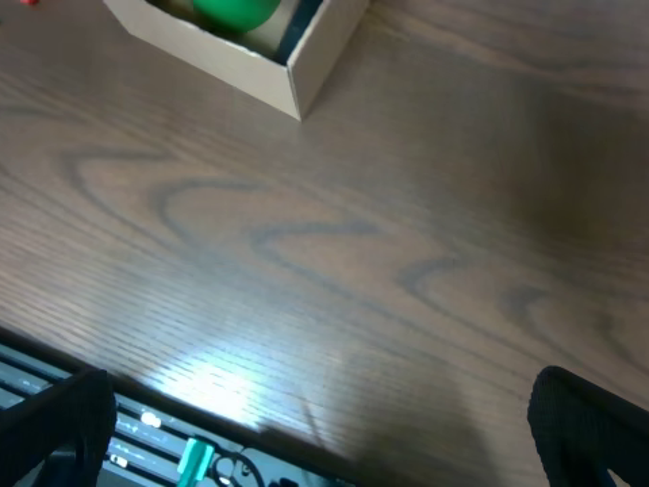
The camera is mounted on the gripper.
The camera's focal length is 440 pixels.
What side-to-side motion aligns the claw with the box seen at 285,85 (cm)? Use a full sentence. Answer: The left/right displacement of the box seen at 285,85 relative to the tool tip is 2.8 cm to the left.
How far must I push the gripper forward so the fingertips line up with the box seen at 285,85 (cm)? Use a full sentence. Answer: The fingertips would draw even with the box seen at 285,85 after a forward move of 29.0 cm.
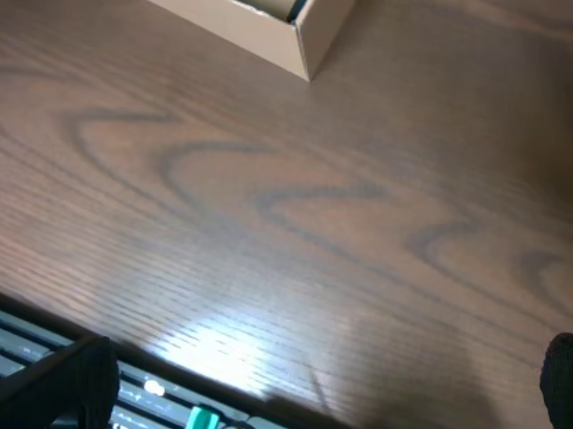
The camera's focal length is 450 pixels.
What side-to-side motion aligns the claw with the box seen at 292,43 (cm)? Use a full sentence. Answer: The left/right displacement of the box seen at 292,43 relative to the tool tip is 2.8 cm to the left.
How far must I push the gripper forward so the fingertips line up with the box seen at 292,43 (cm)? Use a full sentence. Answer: The fingertips would draw even with the box seen at 292,43 after a forward move of 28.7 cm.
